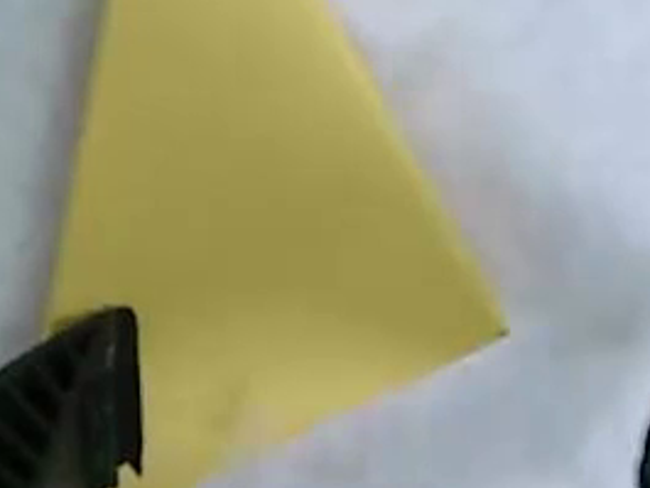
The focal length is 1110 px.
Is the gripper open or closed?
The gripper is open.
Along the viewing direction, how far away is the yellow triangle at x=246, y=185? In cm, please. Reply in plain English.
Somewhere near 13.7 centimetres.
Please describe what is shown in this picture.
The picture is a blurry close-up of a flat yellow object with straight edges on a whitish surface, with dark gripper parts at the left and right edges.
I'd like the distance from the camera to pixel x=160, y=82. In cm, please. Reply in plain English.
Roughly 13.2 centimetres.
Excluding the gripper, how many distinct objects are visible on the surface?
One object.
